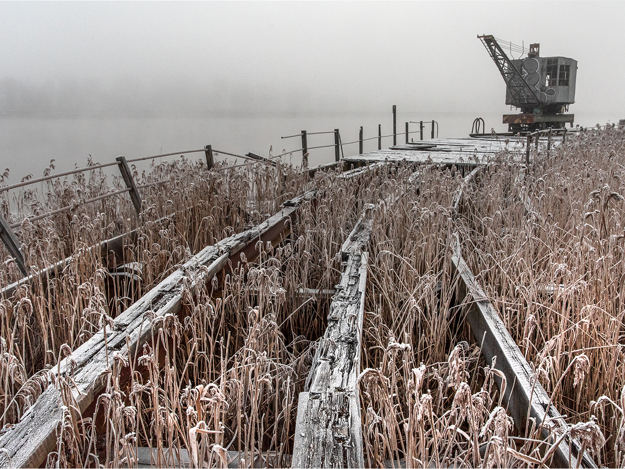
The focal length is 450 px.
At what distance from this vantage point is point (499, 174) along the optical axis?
16.0 feet

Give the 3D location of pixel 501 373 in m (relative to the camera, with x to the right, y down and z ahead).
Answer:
(0.47, 0.35, 1.13)

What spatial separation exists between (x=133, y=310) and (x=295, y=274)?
0.99 m

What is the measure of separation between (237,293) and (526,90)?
2052cm

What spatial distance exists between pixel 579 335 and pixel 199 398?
1.72 metres

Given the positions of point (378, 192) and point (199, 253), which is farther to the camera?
point (378, 192)

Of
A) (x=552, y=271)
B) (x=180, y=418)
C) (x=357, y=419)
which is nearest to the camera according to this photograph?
(x=357, y=419)

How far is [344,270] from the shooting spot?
2.46m

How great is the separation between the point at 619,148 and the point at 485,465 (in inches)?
348

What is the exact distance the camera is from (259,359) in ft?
4.69

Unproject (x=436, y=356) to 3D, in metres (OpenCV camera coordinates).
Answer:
(0.60, 0.59, 2.18)

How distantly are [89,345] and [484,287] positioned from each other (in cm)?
185

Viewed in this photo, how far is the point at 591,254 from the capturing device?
8.27ft

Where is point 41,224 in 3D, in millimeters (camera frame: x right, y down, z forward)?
(-2062, -73, 3331)

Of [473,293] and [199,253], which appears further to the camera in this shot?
[199,253]

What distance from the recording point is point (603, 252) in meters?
2.59

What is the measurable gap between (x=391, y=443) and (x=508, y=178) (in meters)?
4.54

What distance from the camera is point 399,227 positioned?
11.3 ft

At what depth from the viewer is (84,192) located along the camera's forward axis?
517 centimetres

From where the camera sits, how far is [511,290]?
223cm

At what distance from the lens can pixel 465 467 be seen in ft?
4.19

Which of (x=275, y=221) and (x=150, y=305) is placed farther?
(x=275, y=221)

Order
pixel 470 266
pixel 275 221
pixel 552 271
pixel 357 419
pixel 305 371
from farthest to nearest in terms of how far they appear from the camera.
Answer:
1. pixel 275 221
2. pixel 470 266
3. pixel 552 271
4. pixel 305 371
5. pixel 357 419
